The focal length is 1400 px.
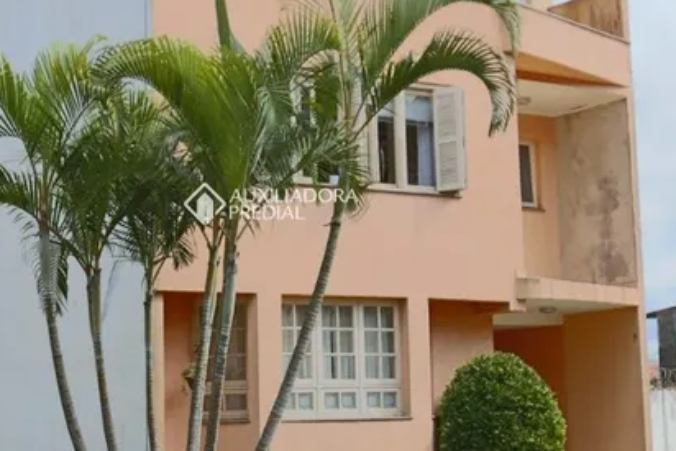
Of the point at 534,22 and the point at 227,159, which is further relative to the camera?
the point at 534,22

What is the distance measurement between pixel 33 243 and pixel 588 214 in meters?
8.53

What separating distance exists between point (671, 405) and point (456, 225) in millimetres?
17362

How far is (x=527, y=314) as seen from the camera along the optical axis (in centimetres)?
1981

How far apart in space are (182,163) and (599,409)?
10604mm

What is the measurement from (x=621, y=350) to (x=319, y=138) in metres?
9.48

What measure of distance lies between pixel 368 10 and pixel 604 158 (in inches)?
338

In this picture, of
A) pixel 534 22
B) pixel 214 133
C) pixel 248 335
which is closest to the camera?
pixel 214 133

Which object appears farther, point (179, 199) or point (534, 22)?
point (534, 22)

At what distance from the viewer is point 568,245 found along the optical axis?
2074cm

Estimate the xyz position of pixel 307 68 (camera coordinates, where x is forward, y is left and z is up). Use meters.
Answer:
(11.89, 0.26, 1.34)

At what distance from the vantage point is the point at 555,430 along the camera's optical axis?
52.1ft

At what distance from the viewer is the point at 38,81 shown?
11239 millimetres

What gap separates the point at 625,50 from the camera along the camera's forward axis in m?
20.0

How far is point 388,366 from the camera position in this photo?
16.5m

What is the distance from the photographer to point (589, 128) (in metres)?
20.7

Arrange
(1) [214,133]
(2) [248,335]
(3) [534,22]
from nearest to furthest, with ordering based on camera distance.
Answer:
(1) [214,133], (2) [248,335], (3) [534,22]

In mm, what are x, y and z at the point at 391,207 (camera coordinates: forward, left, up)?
(16579, -628, 215)

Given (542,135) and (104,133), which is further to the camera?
(542,135)

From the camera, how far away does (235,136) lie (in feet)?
36.2

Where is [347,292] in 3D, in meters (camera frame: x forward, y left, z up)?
(15.96, -0.10, -0.77)

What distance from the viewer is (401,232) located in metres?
16.6

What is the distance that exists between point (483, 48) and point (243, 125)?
268cm
